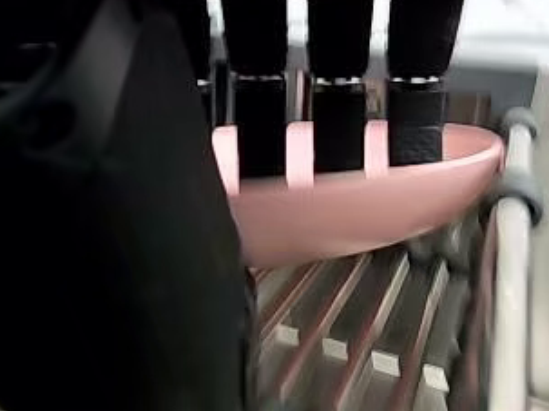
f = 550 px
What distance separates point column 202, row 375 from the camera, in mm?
about 69 mm
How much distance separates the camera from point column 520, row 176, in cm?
about 11.5 cm
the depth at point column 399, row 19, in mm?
about 120 mm
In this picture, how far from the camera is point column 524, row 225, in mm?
about 101 mm
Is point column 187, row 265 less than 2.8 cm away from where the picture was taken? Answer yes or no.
no
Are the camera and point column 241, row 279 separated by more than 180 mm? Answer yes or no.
no
